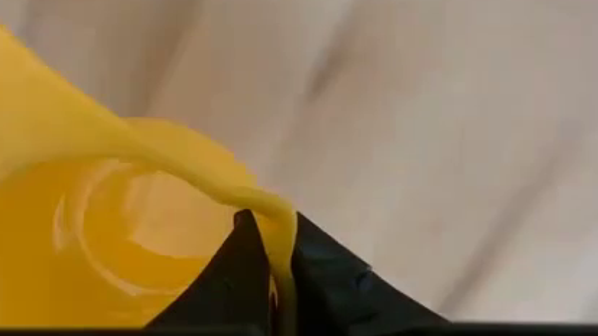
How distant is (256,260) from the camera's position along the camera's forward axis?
7.9cm

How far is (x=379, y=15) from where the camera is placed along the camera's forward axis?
148 millimetres

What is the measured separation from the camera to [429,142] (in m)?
0.166

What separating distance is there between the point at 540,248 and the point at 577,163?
34 mm

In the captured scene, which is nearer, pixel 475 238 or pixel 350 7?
pixel 350 7

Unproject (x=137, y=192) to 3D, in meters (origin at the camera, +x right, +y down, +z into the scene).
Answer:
(-0.049, 0.008, 0.138)

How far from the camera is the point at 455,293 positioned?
0.622ft

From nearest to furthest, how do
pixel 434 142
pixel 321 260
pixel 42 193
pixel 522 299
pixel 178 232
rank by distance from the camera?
pixel 321 260 → pixel 42 193 → pixel 178 232 → pixel 434 142 → pixel 522 299

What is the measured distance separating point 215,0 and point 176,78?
27 mm

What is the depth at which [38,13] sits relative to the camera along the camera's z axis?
0.130 meters

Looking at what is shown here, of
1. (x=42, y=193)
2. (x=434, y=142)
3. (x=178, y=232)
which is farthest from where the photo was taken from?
(x=434, y=142)

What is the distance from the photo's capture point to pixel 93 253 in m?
0.131

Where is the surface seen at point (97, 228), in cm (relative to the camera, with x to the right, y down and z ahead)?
(-6.0, 1.8, 13.3)

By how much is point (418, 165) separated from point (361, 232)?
0.101ft

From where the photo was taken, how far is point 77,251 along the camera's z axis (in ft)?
0.421

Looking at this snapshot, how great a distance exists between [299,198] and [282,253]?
0.255 feet

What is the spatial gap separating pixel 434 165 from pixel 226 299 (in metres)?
0.119

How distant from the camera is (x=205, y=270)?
0.244 ft

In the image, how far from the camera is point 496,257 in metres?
0.186

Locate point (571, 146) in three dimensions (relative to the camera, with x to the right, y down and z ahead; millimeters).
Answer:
(91, -8, 174)

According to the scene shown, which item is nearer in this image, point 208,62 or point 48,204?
point 48,204

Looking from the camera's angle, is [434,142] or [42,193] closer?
[42,193]

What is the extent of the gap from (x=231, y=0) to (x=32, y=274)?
0.318 ft
